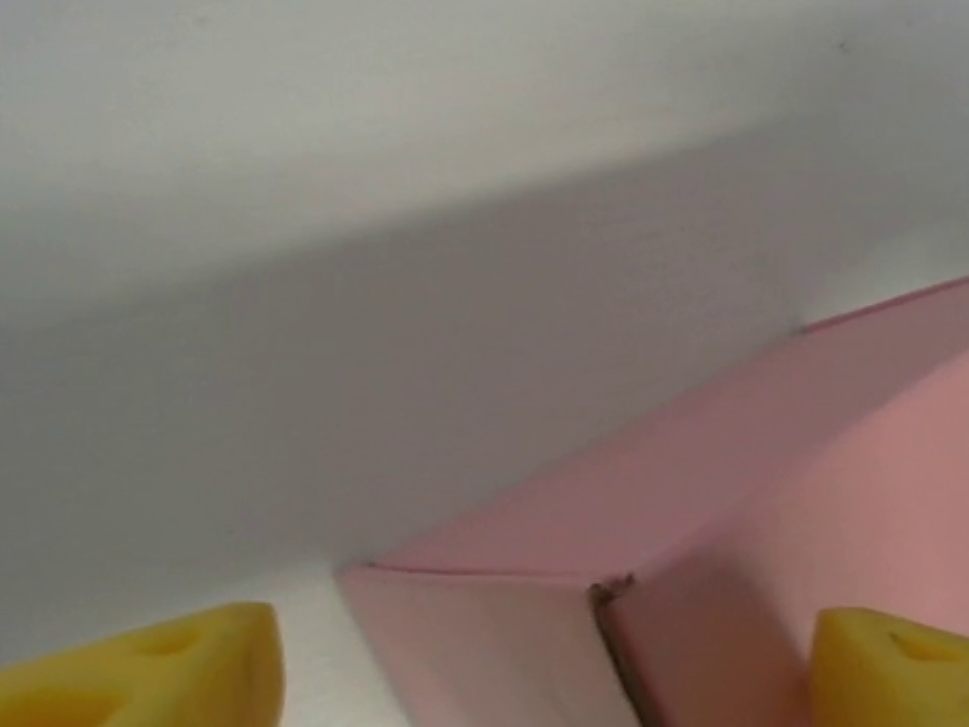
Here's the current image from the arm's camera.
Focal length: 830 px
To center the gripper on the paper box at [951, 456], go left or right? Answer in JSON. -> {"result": "right"}
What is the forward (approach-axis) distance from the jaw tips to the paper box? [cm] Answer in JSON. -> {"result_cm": 3.3}
